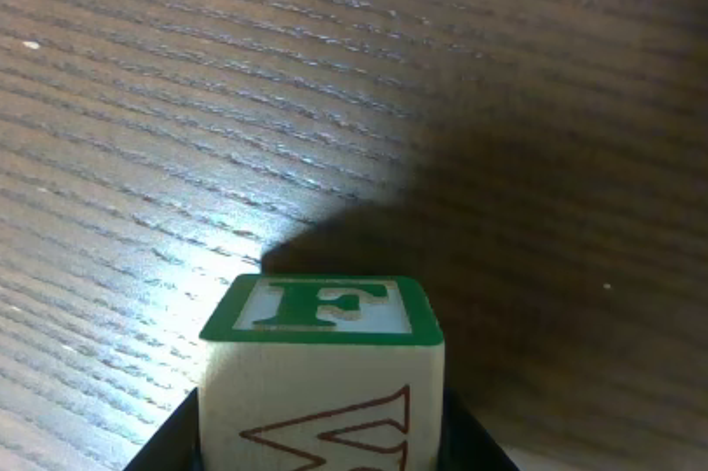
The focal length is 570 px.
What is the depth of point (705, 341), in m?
0.086
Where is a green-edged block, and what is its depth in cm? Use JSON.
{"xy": [279, 307], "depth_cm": 8.2}
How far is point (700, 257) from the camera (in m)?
0.084
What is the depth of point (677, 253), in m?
0.085
